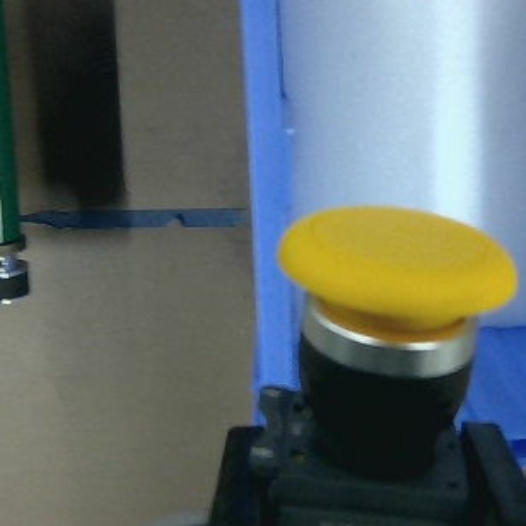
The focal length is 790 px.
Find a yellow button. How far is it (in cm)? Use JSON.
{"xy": [415, 270], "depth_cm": 13.4}
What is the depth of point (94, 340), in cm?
43.6
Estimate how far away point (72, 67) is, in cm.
40.6
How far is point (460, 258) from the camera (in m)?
0.139
